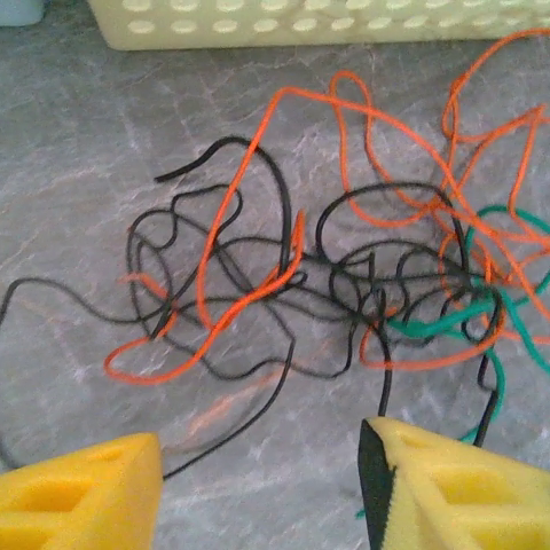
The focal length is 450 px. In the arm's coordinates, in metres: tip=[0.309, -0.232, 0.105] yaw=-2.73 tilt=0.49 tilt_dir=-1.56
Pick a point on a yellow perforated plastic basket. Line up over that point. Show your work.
Yellow perforated plastic basket: pixel (130, 23)
Where the gripper would land: (216, 361)
Gap right in the image ≈ -0.031 m
Gap up in the image ≈ 0.122 m
Image right, in the arm's axes = (cos(yaw), sin(yaw)) = (cos(-2.73), sin(-2.73)) = (-0.916, -0.400)
Image up, in the arm's axes = (-sin(yaw), cos(yaw)) = (0.400, -0.916)
Move = gap right * image right + gap up * image up = -0.031 * (-0.916, -0.400) + 0.122 * (0.400, -0.916) = (0.077, -0.099) m
Goal = tip + move = (0.309, -0.232) + (0.077, -0.099) = (0.386, -0.331) m
Length of the move = sqrt(0.077^2 + (-0.099)^2) = 0.125 m
Lined up already (within 0.02 m)? 0.125 >= 0.02, so no
